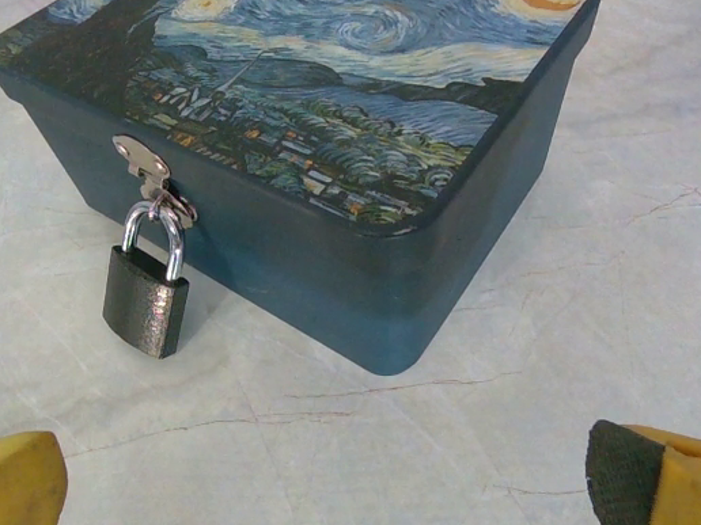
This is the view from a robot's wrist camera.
Q: Could you tell me how far apart the Starry Night box at pixel (x=340, y=121) and the small dark padlock at pixel (x=146, y=300) really are? Answer in a sentence.
A: Measured in 3D, the distance from the Starry Night box at pixel (x=340, y=121) to the small dark padlock at pixel (x=146, y=300) is 3 in.
Q: What's the camera's distance to the spot at pixel (x=559, y=356)? Answer in a sentence.
A: The spot at pixel (x=559, y=356) lies at roughly 7 in from the camera.
Q: distance from camera to the spot at pixel (x=128, y=158)? Answer in a sentence.
A: The distance between the lens and the spot at pixel (x=128, y=158) is 6 in.
Q: What's the distance from my viewpoint to the Starry Night box at pixel (x=340, y=121)? Answer in a sentence.
A: The distance between the lens and the Starry Night box at pixel (x=340, y=121) is 5 in.
